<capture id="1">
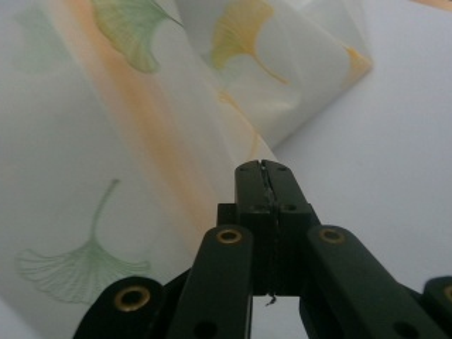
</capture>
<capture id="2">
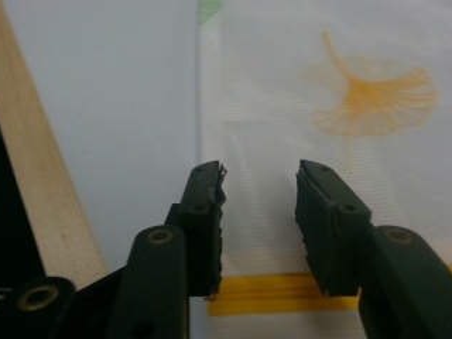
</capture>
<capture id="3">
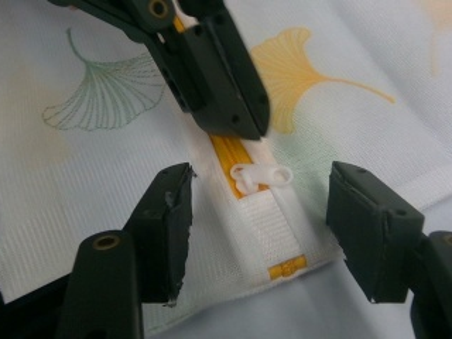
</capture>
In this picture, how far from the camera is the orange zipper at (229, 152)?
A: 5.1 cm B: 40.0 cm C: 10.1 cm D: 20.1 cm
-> C
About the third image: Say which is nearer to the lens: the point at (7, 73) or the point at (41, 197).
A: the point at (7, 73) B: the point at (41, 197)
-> B
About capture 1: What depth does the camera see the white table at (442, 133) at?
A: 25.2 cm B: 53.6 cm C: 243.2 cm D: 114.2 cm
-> A
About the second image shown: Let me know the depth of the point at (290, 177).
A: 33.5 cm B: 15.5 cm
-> B
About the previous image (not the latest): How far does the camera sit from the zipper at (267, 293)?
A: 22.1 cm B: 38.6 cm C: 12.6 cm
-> C
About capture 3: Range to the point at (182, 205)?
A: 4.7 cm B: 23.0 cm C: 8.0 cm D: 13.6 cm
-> C
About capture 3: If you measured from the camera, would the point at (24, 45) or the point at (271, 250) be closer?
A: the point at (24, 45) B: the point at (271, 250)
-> B
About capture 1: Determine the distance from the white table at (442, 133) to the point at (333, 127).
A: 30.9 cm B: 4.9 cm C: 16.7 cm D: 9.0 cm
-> D
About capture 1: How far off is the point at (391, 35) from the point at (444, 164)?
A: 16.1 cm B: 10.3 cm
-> A
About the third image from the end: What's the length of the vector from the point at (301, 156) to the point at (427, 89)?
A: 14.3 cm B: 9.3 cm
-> A
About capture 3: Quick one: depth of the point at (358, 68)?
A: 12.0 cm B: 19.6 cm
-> A
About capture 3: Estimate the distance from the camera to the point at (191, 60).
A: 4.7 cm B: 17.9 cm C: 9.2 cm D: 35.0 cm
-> C
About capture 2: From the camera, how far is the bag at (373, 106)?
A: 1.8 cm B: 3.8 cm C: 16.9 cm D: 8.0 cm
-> C
